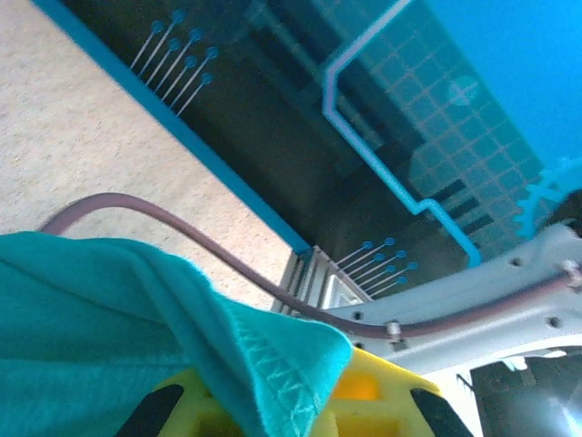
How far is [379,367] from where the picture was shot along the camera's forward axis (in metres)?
0.070

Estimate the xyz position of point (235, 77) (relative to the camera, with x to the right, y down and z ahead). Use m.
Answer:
(-0.093, -0.233, 0.587)

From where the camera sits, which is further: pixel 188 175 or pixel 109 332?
pixel 188 175

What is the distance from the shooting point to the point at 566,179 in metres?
0.546

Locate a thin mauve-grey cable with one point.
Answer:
(182, 223)

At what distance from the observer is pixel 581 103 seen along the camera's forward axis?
486 millimetres

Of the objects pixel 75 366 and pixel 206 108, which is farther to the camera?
pixel 206 108

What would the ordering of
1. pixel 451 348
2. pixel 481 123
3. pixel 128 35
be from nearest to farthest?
1. pixel 451 348
2. pixel 481 123
3. pixel 128 35

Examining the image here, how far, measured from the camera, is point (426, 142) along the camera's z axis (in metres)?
0.567

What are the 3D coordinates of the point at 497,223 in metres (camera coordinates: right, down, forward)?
(0.361, 0.010, 0.612)

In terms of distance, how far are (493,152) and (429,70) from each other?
16.5 cm

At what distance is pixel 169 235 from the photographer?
1.591 feet

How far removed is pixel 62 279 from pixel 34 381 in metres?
0.036

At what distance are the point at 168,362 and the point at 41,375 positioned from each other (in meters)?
0.042

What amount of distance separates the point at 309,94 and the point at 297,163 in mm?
124

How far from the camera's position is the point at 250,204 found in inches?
25.99

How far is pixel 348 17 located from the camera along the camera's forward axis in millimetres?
501

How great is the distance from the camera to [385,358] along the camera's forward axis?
194 mm
